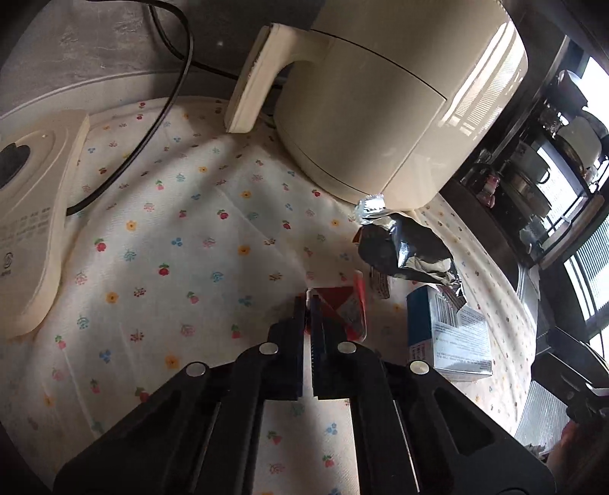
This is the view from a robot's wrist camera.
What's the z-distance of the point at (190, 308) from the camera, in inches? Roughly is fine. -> 4 inches.
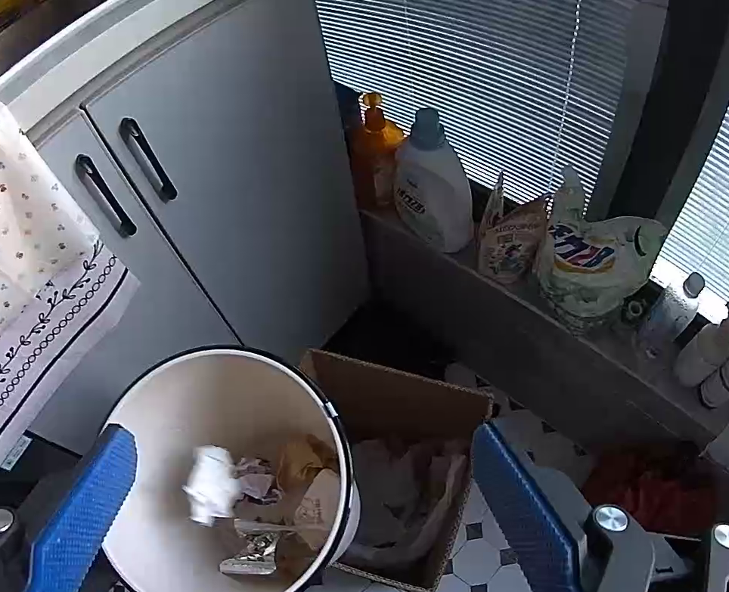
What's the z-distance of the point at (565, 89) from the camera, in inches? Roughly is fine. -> 22 inches.
